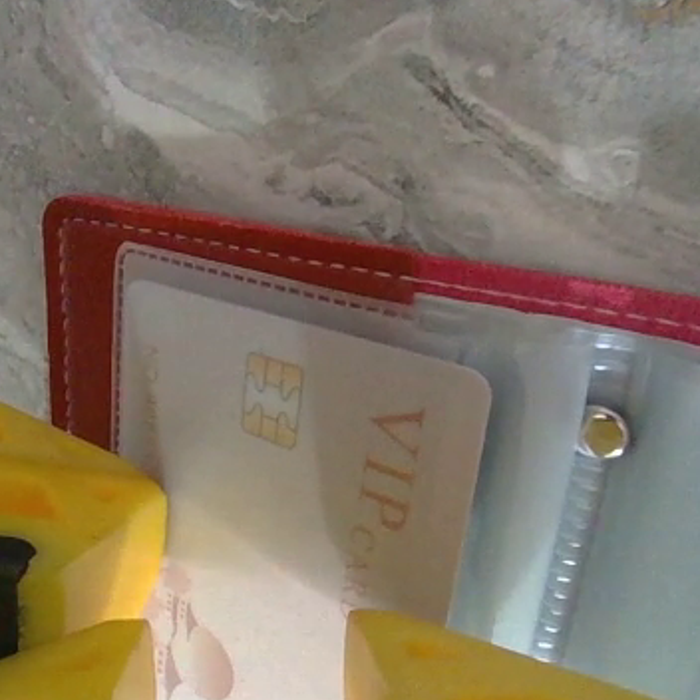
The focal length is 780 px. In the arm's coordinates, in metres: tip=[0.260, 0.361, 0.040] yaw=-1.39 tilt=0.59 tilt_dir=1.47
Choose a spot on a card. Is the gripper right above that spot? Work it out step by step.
Card: at (299, 478)
Going straight down, the gripper lands at: (309, 589)
Offset right in the picture ~ -0.001 m
Offset up in the picture ~ 0.016 m
Picture right, in the arm's axes = (cos(yaw), sin(yaw)) = (cos(-1.39), sin(-1.39)) = (0.180, -0.984)
Picture up, in the arm's axes = (-sin(yaw), cos(yaw)) = (0.984, 0.180)
Move = offset right * picture right + offset up * picture up = -0.001 * (0.180, -0.984) + 0.016 * (0.984, 0.180) = (0.016, 0.004) m
New position = tip + move = (0.260, 0.361) + (0.016, 0.004) = (0.276, 0.365) m
Distance to move = sqrt(0.016**2 + 0.004**2) = 0.016 m
Lined up (within 0.02 m)? 0.016 < 0.02, so yes
